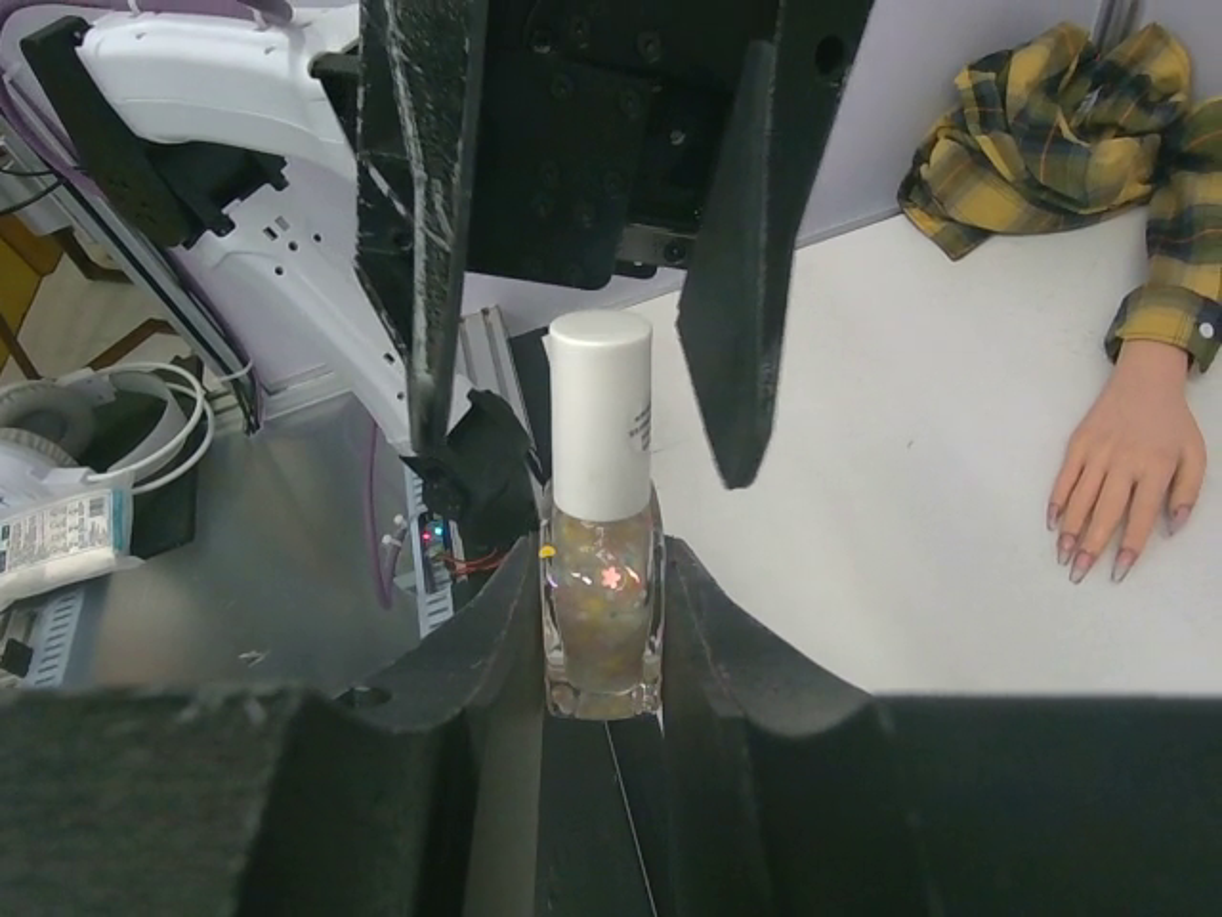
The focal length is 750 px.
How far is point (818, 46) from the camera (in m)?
0.136
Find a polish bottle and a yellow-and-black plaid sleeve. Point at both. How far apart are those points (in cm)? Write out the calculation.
Polish bottle: pixel (604, 545), depth ≈ 12.0 cm
Yellow-and-black plaid sleeve: pixel (1173, 306), depth ≈ 59.3 cm
Difference in the image plane ≈ 47.4 cm
Depth difference = 59.3 − 12.0 = 47.3 cm
Total distance = √(difference in the image plane² + depth difference²) = √(47.4² + 47.3²) = 67.0 cm
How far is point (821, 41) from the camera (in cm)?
13.7
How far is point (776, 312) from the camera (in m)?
0.128
